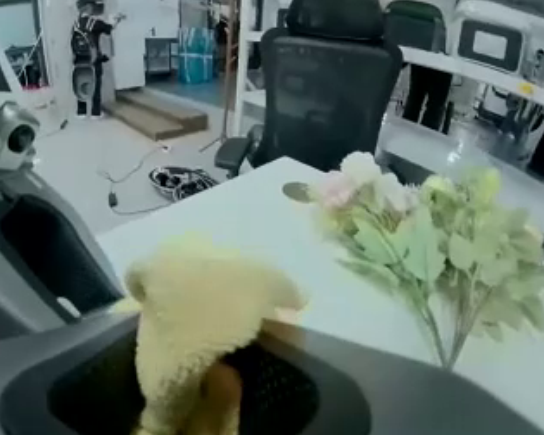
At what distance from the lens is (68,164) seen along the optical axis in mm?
1767

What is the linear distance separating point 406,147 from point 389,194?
108.1 centimetres

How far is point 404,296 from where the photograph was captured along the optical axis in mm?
274

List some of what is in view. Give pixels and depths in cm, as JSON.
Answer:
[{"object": "cloth", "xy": [185, 361], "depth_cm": 7.4}]

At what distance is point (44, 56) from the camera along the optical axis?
7.677 feet

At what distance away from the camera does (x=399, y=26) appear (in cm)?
104.8

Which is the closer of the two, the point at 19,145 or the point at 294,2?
the point at 19,145

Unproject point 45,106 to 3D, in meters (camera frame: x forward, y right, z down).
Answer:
(2.585, -3.197, -1.610)

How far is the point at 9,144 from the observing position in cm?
8.5

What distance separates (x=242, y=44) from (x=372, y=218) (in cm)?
147.6

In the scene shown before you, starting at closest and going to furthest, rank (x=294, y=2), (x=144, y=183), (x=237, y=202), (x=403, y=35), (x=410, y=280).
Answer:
1. (x=410, y=280)
2. (x=237, y=202)
3. (x=294, y=2)
4. (x=403, y=35)
5. (x=144, y=183)

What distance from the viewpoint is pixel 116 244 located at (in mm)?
254

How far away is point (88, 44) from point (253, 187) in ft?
12.25

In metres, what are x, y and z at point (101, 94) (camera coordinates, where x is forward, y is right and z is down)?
(2.778, -2.275, -1.712)

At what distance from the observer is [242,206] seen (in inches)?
14.11

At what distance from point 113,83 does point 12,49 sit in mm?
1715

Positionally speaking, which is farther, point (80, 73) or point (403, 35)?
point (80, 73)

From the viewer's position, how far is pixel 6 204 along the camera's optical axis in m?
0.08
